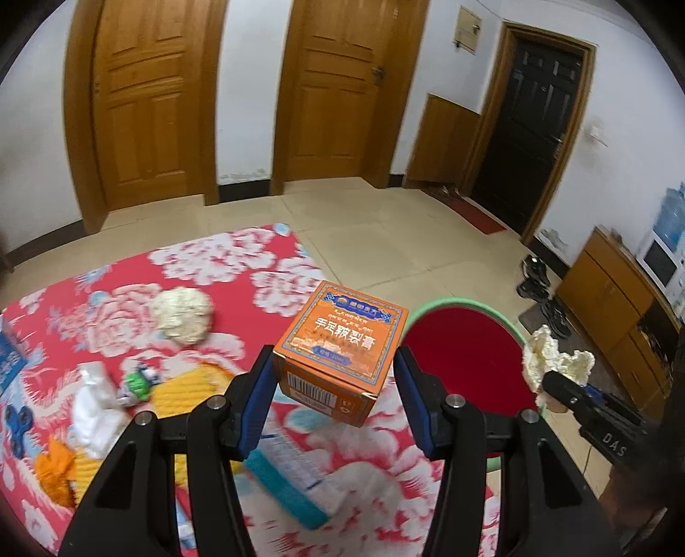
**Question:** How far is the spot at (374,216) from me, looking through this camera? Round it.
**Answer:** I'd estimate 5 ft.

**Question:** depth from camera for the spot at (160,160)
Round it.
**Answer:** The spot at (160,160) sits about 4 ft away.

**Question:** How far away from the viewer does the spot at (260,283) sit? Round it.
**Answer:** Maybe 1 ft.

